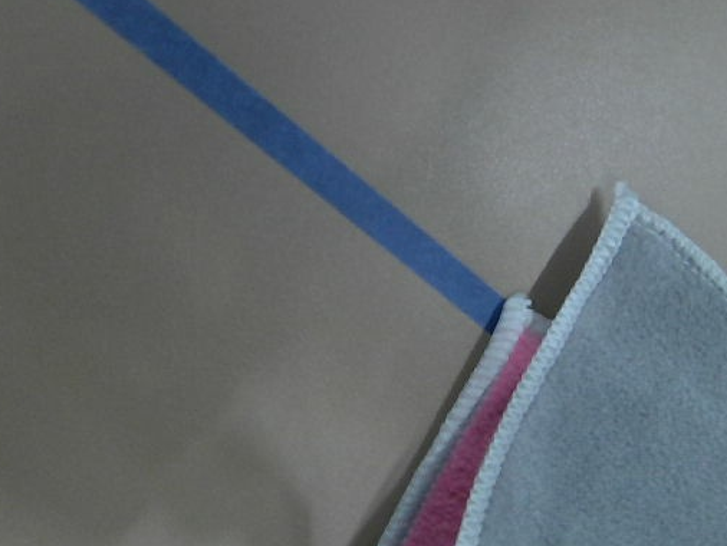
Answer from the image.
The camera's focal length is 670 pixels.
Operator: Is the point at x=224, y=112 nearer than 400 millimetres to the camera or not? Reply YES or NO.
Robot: YES.
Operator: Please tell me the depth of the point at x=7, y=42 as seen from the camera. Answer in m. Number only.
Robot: 0.142
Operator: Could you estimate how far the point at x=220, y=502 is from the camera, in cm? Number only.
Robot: 16.0
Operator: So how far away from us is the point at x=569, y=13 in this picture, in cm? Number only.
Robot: 18.3
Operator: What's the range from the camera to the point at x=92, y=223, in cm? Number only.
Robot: 14.9
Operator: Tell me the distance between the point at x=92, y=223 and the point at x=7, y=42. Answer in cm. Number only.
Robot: 4.1
